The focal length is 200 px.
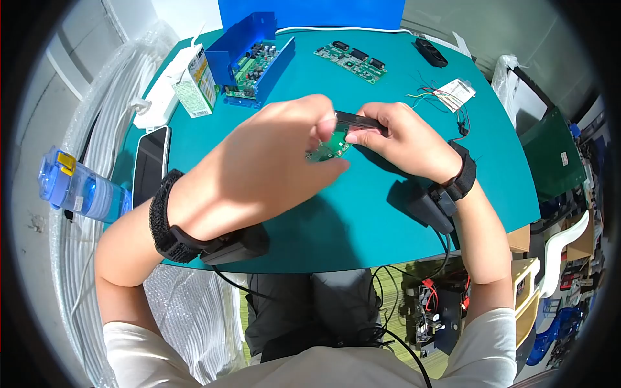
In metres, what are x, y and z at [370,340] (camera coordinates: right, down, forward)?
(0.148, 0.393, 0.407)

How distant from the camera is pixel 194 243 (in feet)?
0.347

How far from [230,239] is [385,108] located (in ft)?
0.645

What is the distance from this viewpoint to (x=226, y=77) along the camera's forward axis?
0.756ft

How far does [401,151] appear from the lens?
0.197 meters

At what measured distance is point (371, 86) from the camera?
0.310m

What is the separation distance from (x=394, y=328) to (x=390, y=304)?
7.02 inches

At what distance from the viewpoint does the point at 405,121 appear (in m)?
0.183

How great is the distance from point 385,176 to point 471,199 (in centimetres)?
12.2

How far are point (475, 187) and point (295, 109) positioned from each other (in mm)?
224

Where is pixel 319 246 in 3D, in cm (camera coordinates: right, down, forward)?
(0.5, 6.2, 22.5)

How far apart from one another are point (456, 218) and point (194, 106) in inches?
16.36

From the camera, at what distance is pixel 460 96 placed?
329mm

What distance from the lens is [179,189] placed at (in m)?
0.105

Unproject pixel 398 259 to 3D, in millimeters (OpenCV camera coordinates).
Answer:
(106, 86, 228)

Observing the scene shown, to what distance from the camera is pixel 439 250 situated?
0.236 meters

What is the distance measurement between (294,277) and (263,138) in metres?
0.421

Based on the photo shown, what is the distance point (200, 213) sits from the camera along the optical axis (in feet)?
0.324
